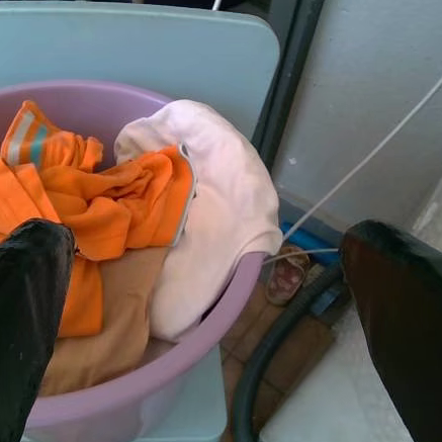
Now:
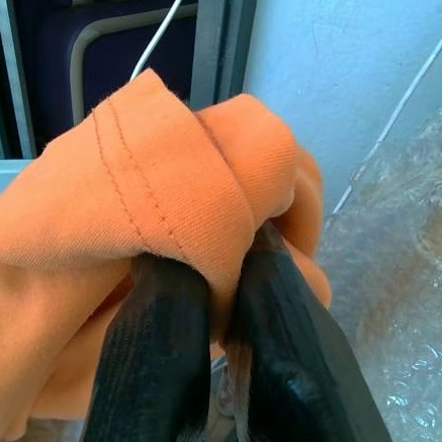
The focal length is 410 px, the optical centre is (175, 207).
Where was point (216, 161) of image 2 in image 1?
moved
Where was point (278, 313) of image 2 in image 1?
on the gripper
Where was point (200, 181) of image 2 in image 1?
moved
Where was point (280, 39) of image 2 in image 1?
out of view
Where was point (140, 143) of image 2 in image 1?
moved
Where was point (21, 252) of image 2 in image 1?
moved
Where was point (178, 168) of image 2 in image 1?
moved
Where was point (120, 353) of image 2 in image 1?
on the gripper
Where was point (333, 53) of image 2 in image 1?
out of view
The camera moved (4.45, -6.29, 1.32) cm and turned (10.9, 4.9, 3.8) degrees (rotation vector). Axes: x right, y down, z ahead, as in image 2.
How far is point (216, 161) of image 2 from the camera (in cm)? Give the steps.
In image 1: it moved, so can't triangulate
Estimated depth ≈ 7.2 cm
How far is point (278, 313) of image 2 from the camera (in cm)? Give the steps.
In image 1: it moves with the camera, so can't triangulate
Estimated depth ≈ 6.2 cm
